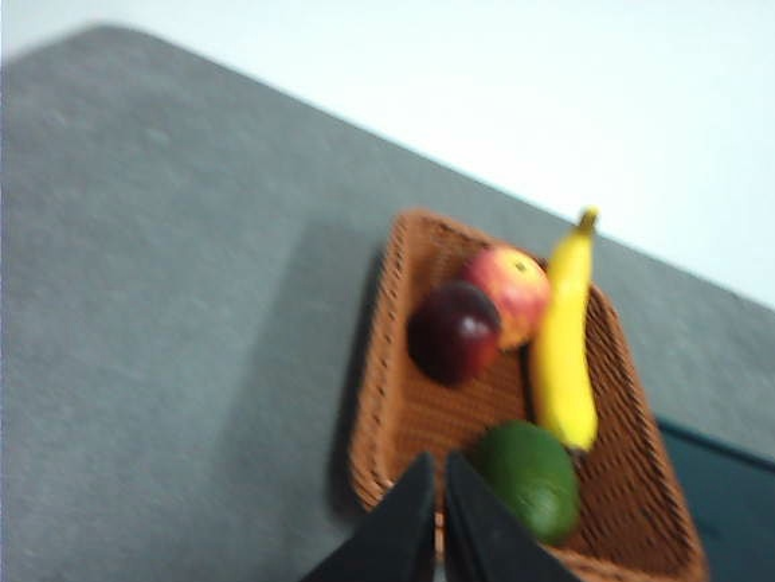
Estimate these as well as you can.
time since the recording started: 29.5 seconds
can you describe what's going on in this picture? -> a brown basket holding a banana, a green avocado-like fruit, a dark purple fruit and a red and yellow fruit sits on a grey surface. the dark gripper pokes in at the bottom, and the background at the top is plain and pale.
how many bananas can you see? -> just one
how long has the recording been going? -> 29.5 seconds
In gripper-forward terms, how far away is the avocado located at (x=533, y=479) from the tips in centimeters? -> 15.5 centimeters
On the wrist camera, does the arm need to shift up or down to be pointed dead at the avocado located at (x=533, y=479)? -> down
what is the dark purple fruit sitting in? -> it's sitting in the brown basket.
